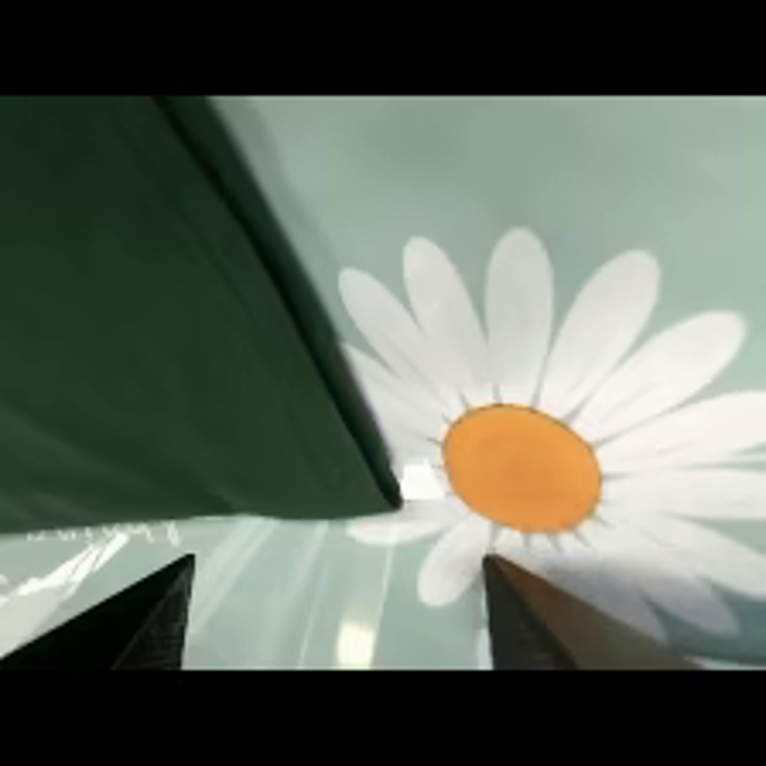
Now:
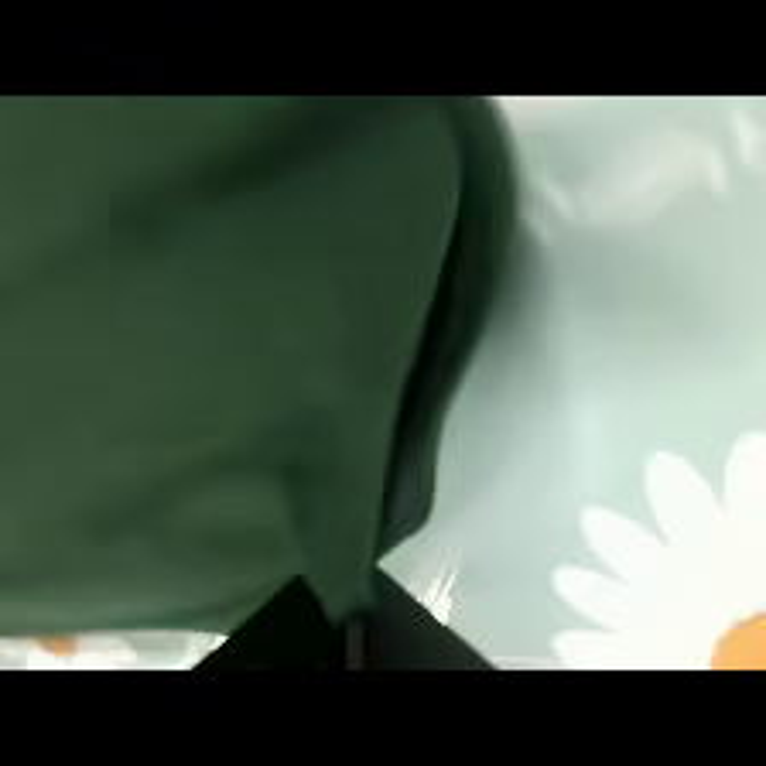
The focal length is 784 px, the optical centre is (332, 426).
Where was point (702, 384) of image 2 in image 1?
[367, 193]
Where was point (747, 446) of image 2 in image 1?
[422, 251]
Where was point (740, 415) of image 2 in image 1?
[407, 220]
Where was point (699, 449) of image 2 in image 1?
[385, 261]
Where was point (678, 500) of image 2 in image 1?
[384, 316]
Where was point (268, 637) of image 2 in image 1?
on the gripper
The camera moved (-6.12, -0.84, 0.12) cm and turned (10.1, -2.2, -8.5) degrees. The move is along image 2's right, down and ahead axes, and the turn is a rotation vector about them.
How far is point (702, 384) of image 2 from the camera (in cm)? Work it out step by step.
Same point in image 1: (367, 193)
Lens distortion: small
Without the rotation = (367, 193) rotated by (-10.1, 2.2, 8.5) degrees = (418, 346)
Disparity in x = 418 − 702 = -284 px
Pixels from centre = 418 − 332 = 86 px
Depth = (focal length × move right − pixels from centre × move ahead) ÷ disparity = (784 × (-6.12) − 86 × 0.12) ÷ (-284) = (-4798.08 − 10.32) ÷ (-284) = -4808.4 ÷ (-284) = 16.9 cm
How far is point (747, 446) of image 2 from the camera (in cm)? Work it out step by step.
Same point in image 1: (422, 251)
Lens distortion: small
Without the rotation = (422, 251) rotated by (-10.1, 2.2, 8.5) degrees = (465, 408)
Disparity in x = 465 − 747 = -282 px
Pixels from centre = 465 − 332 = 133 px
Depth = (focal length × move right − pixels from centre × move ahead) ÷ disparity = (784 × (-6.12) − 133 × 0.12) ÷ (-282) = (-4798.08 − 15.96) ÷ (-282) = -4814.04 ÷ (-282) = 17.1 cm
